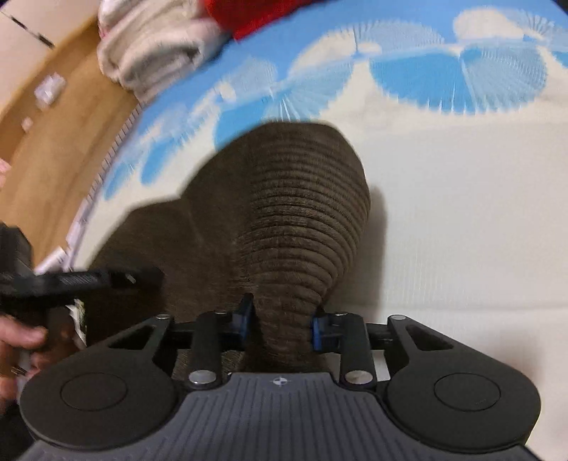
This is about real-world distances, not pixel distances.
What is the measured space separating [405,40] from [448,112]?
0.205m

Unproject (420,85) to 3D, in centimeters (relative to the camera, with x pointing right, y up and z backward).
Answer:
(18.0, 19.6, -27.1)

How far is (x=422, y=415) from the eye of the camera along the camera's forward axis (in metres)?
0.040

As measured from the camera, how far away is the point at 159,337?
0.074 metres

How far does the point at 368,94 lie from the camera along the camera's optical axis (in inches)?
12.32

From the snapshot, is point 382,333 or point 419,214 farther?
point 419,214

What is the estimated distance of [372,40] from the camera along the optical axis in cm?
36.3

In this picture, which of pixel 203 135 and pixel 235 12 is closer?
pixel 203 135

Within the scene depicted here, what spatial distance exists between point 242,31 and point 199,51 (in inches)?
6.40

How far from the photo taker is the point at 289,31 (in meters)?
0.559

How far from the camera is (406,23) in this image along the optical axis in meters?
0.337

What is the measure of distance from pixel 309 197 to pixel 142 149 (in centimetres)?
78.1

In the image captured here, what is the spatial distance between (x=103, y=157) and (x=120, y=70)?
411mm

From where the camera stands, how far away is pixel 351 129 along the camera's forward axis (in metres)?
0.303

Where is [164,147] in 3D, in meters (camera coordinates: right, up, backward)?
(-0.300, 0.228, -0.609)

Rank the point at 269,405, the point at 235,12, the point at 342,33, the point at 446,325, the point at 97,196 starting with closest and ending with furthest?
1. the point at 269,405
2. the point at 446,325
3. the point at 342,33
4. the point at 235,12
5. the point at 97,196

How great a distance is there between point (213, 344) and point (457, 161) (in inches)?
10.22

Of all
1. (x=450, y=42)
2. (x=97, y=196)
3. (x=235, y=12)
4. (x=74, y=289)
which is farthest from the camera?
(x=97, y=196)

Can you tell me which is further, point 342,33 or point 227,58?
point 227,58

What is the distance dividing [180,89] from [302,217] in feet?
3.050

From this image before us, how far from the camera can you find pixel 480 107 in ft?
0.697

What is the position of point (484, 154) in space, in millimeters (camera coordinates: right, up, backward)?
(199, 81, -196)

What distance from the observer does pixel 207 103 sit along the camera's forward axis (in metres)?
0.583
